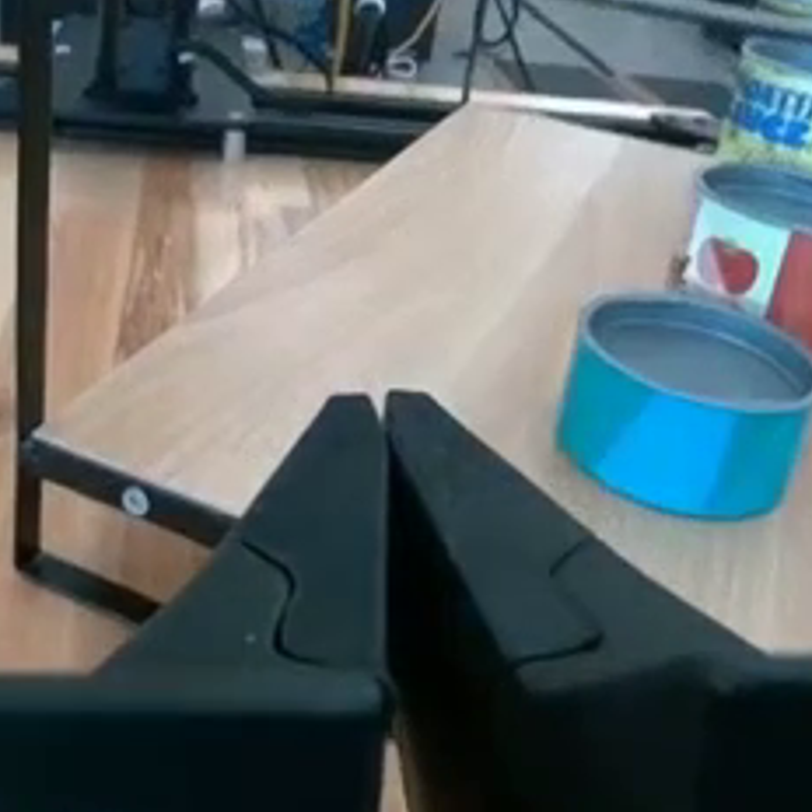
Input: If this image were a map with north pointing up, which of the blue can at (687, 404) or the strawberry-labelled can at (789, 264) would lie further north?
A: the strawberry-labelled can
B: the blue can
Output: A: the strawberry-labelled can
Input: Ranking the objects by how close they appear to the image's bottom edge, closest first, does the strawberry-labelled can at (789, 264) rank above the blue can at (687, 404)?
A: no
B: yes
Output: A: no
